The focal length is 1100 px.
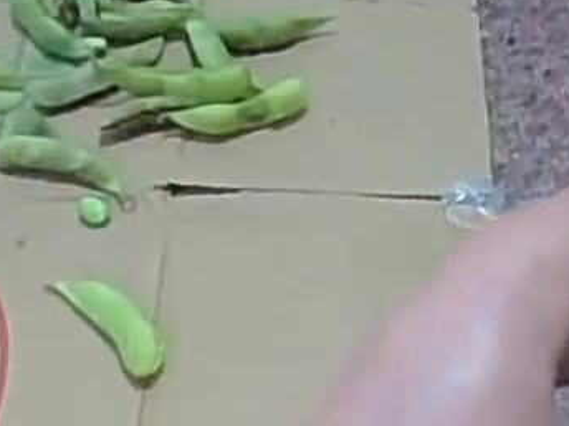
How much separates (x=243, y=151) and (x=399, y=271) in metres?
0.08

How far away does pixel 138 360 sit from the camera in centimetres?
35.3

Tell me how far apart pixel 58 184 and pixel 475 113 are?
0.16 m

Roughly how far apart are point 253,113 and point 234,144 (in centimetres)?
1.5

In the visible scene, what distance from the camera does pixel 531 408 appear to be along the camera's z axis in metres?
0.24

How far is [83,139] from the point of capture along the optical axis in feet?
1.37

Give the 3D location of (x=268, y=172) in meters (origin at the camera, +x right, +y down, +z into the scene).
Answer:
(-0.005, -0.015, 0.410)

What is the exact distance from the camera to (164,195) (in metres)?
0.41

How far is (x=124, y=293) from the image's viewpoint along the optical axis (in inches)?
14.60

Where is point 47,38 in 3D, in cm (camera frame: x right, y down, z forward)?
(-9.0, -6.7, 45.0)

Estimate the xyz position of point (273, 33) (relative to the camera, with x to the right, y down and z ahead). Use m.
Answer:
(-0.003, -0.072, 0.455)

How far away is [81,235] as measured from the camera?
0.39m

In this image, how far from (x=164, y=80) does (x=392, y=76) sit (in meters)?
0.09

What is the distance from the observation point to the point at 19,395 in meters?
0.36

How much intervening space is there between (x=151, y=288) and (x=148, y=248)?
0.72 inches

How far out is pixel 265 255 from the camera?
38.8cm

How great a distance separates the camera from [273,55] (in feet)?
1.46
